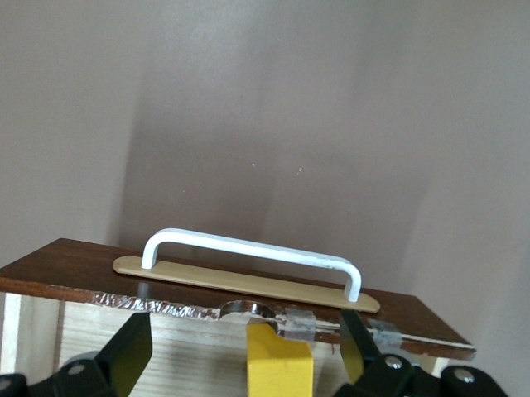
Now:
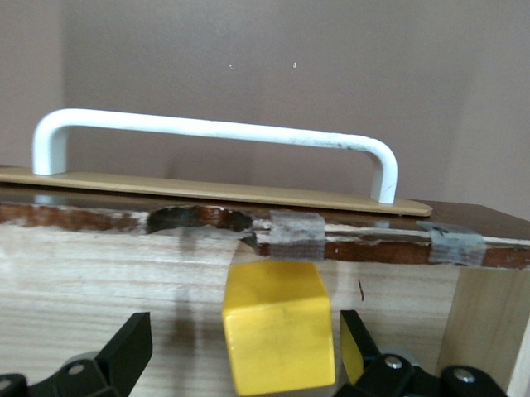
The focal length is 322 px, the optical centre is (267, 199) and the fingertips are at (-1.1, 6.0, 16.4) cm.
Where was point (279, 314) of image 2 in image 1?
[282, 366]
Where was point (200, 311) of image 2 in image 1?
[223, 353]
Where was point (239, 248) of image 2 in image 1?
[260, 320]
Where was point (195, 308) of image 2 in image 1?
[219, 351]
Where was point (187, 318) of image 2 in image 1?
[213, 357]
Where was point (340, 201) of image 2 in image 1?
[325, 299]
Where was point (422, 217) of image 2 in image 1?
[372, 314]
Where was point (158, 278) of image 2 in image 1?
[197, 329]
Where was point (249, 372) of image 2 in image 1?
out of view
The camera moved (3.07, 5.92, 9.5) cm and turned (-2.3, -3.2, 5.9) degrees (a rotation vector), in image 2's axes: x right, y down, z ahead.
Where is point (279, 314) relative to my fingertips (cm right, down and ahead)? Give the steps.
Match in image 1: (282, 366)
Lens distortion: small
Without the rotation = (282, 366) rotated by (2.3, 3.2, -5.9) degrees = (316, 348)
Parallax in x = 316 - 279 = 37 px
Pixels from centre = 316 - 267 = 49 px
Depth = (focal length * move right - pixels from centre * move ahead) / parallax = (322 * 3.07 - 49 * 9.5) / 37 = (988.54 - 465.5) / 37 = 523.04 / 37 = 14.1 cm
Right of the camera = (x - centre x) * depth / focal length = (279 - 267) * 14.1 / 322 = 0.5 cm
Down from the camera = (y - centre y) * depth / focal length = (314 - 199) * 14.1 / 322 = 5.0 cm
Offset = (right, down, depth) - fingertips = (0.5, 5.0, 14.1) - (-1.1, 6.0, 16.4) = (1.6, -1.0, -2.3) cm
Would the fingertips close on that exact spot? maybe
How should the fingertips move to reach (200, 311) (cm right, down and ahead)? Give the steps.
Match in image 1: (223, 353)
Lens distortion: small
Without the rotation = (223, 353) rotated by (2.3, 3.2, -5.9) degrees = (257, 339)
Parallax in x = 257 - 200 = 57 px
Pixels from centre = 257 - 267 = -10 px
Depth = (focal length * move right - pixels from centre * move ahead) / parallax = (322 * 3.07 - (-10) * 9.5) / 57 = (988.54 - (-95)) / 57 = 1083.54 / 57 = 19.0 cm
Right of the camera = (x - centre x) * depth / focal length = (200 - 267) * 19.0 / 322 = -4.0 cm
Down from the camera = (y - centre y) * depth / focal length = (311 - 199) * 19.0 / 322 = 6.6 cm
Offset = (right, down, depth) - fingertips = (-4.0, 6.6, 19.0) - (-1.1, 6.0, 16.4) = (-2.9, 0.6, 2.6) cm
Would the fingertips close on that exact spot? no
